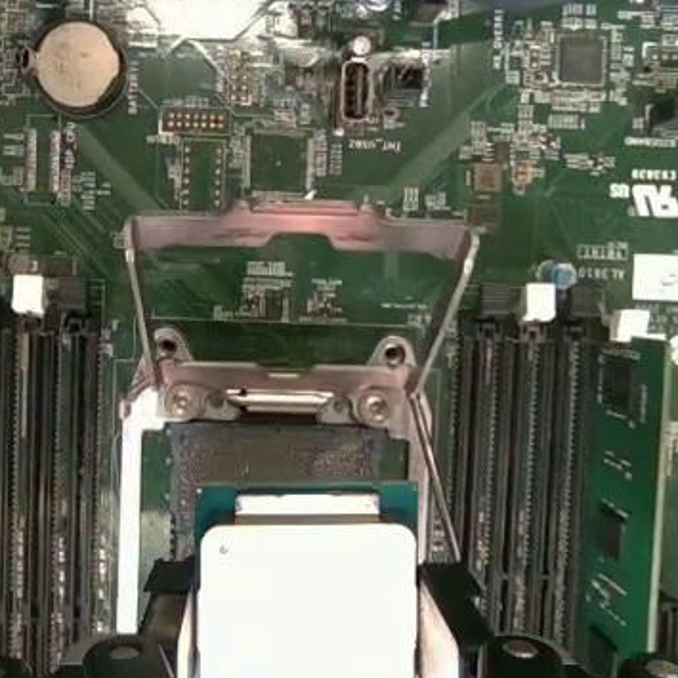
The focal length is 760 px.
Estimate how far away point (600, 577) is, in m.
0.178
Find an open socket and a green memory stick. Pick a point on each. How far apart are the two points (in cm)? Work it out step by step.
Open socket: pixel (295, 455), depth ≈ 18.3 cm
Green memory stick: pixel (619, 486), depth ≈ 17.2 cm
Difference across the image ≈ 7.4 cm
Depth difference = 18.3 − 17.2 = 1.1 cm
Total distance = √(difference across the image² + depth difference²) = √(7.4² + 1.1²) = 7.5 cm
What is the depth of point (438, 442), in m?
0.188
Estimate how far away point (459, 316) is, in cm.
18.7
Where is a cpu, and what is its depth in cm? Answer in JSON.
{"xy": [310, 629], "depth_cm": 14.2}
